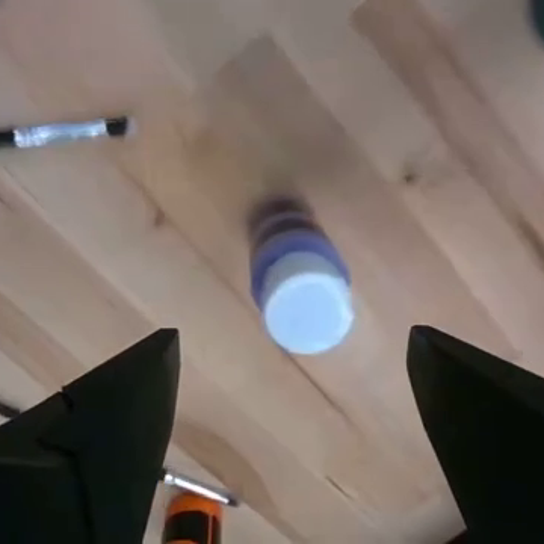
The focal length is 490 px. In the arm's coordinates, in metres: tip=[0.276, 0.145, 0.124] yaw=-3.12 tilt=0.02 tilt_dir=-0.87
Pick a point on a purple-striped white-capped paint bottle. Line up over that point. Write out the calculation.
Purple-striped white-capped paint bottle: at (299, 271)
Going straight down, the gripper lands at: (297, 292)
Offset right in the picture ≈ 0.001 m
Offset up in the picture ≈ 0.006 m
Picture right, in the arm's axes = (cos(yaw), sin(yaw)) = (cos(-3.12), sin(-3.12)) = (-1.000, -0.022)
Picture up, in the arm's axes = (-sin(yaw), cos(yaw)) = (0.022, -1.000)
Move = offset right × picture right + offset up × picture up = 0.001 × (-1.000, -0.022) + 0.006 × (0.022, -1.000) = (-0.001, -0.006) m
New position = tip + move = (0.276, 0.145) + (-0.001, -0.006) = (0.275, 0.139) m
Distance to move = √((-0.001)² + (-0.006)²) = 0.006 m
Already lined up (within 0.02 m)? 0.006 < 0.02, so yes
